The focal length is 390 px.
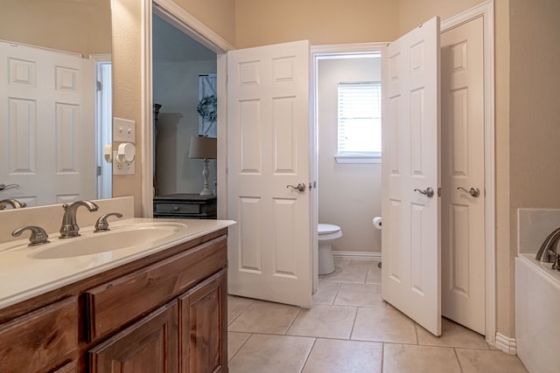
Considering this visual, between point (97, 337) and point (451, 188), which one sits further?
point (451, 188)

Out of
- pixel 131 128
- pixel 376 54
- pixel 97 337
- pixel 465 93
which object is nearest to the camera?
pixel 97 337

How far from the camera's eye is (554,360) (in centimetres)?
169

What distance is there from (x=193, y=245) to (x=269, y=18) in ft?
7.81

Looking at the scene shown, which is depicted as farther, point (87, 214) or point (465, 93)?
point (465, 93)

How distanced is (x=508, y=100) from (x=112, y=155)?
6.98 ft

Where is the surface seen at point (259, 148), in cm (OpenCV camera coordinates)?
(-16, -30, 306)

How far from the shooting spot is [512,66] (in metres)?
2.15

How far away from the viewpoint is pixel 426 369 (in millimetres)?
2018

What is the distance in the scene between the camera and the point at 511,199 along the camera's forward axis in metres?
2.17

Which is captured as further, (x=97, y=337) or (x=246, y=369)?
(x=246, y=369)

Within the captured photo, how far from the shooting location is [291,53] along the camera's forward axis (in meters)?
2.93

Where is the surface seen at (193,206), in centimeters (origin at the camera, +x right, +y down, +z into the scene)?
(-77, 18, 346)

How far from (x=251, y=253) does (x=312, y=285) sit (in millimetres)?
586

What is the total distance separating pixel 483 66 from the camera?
233 centimetres

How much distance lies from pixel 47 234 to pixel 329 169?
134 inches

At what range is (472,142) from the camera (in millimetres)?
2426

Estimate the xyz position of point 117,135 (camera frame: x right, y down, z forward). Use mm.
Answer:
(-781, -244, 1856)

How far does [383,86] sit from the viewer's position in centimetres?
299

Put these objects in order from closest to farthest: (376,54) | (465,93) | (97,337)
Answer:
(97,337) → (465,93) → (376,54)

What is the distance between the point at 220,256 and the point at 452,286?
5.64ft

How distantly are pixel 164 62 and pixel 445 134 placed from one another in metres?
3.17

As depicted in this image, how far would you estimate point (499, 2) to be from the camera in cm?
220
